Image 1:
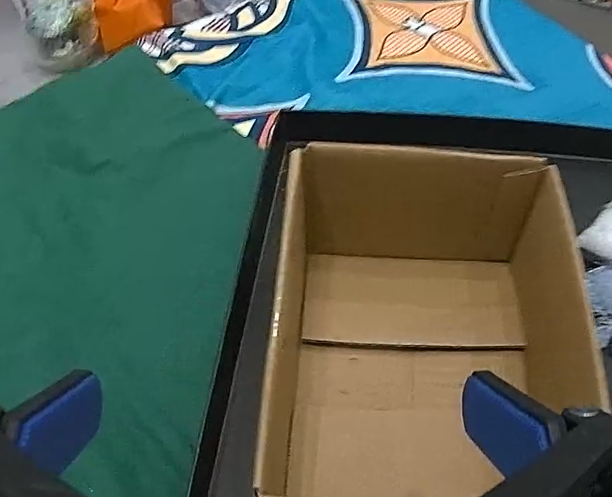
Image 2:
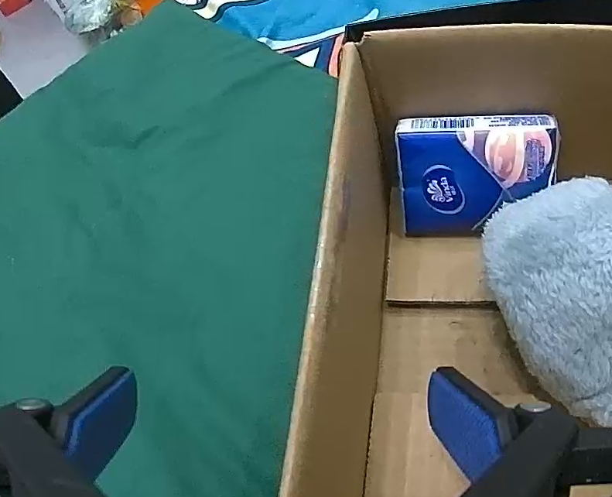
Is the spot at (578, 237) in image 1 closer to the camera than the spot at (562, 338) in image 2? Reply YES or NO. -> NO
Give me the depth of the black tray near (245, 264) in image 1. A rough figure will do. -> 0.37 m
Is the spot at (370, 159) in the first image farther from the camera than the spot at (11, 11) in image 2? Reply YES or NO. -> NO
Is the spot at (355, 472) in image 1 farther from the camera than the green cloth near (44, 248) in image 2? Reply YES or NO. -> NO
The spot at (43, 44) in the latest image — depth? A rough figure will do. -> 1.48 m
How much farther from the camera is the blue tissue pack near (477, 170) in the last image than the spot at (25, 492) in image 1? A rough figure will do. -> 0.18 m
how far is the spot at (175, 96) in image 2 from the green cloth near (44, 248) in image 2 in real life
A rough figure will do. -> 0.15 m
